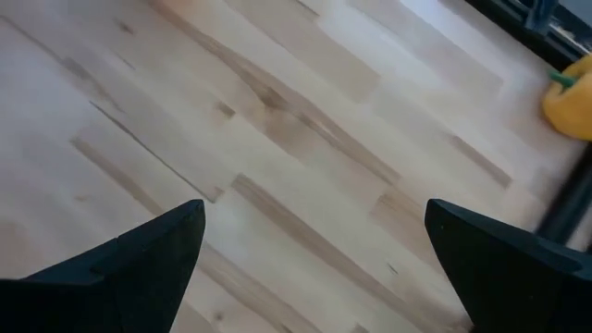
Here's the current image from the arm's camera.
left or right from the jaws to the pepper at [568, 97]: Right.
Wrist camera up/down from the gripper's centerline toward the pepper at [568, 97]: Up.
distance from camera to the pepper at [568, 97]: 300 millimetres.
